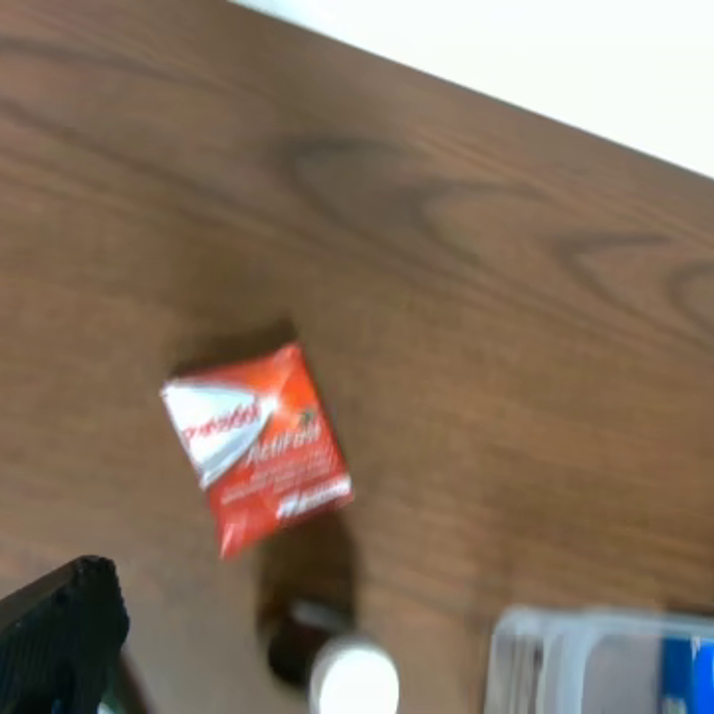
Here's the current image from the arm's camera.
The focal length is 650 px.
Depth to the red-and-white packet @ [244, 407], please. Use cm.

32 centimeters

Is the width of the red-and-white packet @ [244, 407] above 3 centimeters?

yes

